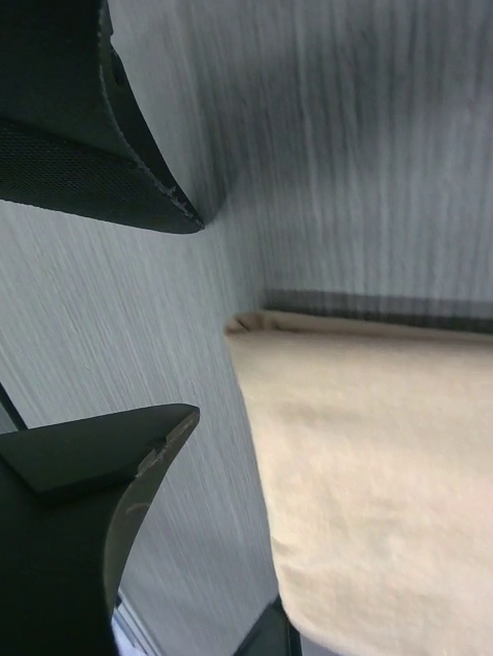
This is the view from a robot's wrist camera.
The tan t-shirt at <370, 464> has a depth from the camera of 15.8 centimetres.
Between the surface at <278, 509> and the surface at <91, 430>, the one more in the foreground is the surface at <91, 430>.
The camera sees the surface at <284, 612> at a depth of 24.0 centimetres.
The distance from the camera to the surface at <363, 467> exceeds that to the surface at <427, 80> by 6.2 centimetres.
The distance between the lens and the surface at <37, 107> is 6.2 centimetres.
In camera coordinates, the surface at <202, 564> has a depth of 33.9 centimetres.
